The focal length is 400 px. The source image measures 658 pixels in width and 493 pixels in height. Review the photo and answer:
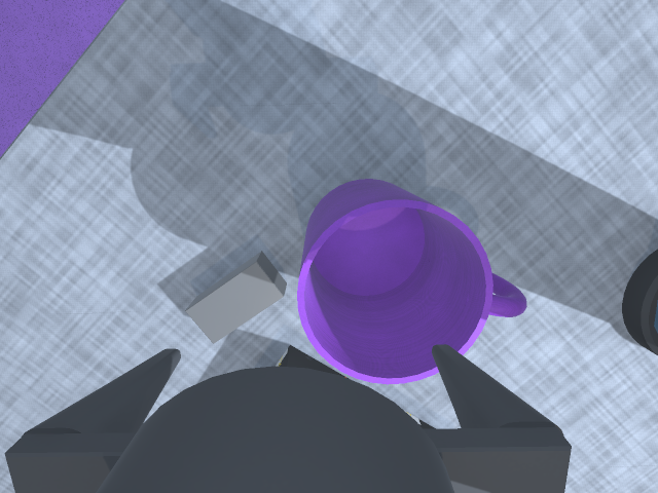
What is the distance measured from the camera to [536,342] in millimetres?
288

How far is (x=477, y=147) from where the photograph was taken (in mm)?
254

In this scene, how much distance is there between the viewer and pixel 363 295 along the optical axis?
0.892ft

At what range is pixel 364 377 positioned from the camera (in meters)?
0.17

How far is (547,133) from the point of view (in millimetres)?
252

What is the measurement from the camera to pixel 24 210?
0.841 ft

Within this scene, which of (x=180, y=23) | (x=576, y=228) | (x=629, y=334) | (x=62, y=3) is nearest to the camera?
(x=180, y=23)

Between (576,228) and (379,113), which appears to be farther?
(576,228)

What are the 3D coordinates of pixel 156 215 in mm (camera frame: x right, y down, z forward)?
(-113, -20, 259)

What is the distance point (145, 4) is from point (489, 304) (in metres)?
0.25

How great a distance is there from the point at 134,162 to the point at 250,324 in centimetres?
13.0

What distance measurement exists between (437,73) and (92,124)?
8.45 inches

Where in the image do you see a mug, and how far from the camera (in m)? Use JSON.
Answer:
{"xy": [394, 282], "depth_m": 0.270}

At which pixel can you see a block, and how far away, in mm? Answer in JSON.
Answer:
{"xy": [238, 298], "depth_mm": 248}

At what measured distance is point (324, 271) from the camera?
267 millimetres

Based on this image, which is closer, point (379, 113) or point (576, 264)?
point (379, 113)

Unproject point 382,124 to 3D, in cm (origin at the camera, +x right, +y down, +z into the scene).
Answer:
(3.4, -7.6, 24.9)

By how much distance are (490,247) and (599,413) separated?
0.17 metres

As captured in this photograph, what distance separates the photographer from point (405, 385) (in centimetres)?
29.5
